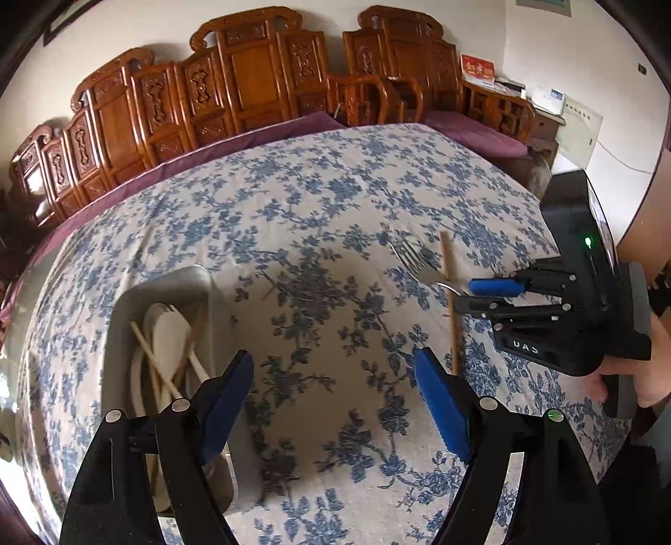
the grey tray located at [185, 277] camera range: 21.9 cm.
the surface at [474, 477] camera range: 4.4 cm.
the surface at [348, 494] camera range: 14.0 cm.
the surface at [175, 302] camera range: 23.4 cm.
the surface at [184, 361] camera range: 20.2 cm.
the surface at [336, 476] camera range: 15.0 cm.
